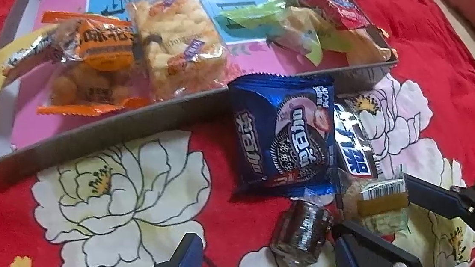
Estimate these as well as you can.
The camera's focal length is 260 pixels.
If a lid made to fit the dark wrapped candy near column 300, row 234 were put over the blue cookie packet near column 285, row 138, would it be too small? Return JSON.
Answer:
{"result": "yes"}
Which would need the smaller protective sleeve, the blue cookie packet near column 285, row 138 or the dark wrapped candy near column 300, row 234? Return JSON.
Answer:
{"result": "the dark wrapped candy"}
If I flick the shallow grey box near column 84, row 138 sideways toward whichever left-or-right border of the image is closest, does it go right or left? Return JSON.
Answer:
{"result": "left"}
